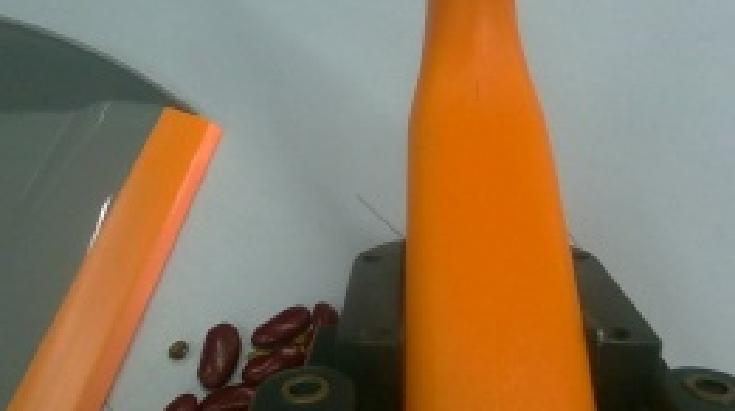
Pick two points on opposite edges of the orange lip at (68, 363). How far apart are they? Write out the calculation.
Actual size ≈ 2.1 cm
Opposite edges: (36, 346), (111, 385)
Apparent size = sqrt((111 - 36)^2 + (385 - 346)^2) = 85 px
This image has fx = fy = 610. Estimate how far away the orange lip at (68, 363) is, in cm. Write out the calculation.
Depth = focal length * actual size / apparent size = 610 * 2.1 / 85 = 15.1 cm
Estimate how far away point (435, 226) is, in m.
0.087
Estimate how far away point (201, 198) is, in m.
0.167
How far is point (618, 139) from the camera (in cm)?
17.9
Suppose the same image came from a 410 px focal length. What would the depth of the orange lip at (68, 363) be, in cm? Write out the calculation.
Depth = focal length * actual size / apparent size = 410 * 2.1 / 85 = 10.1 cm
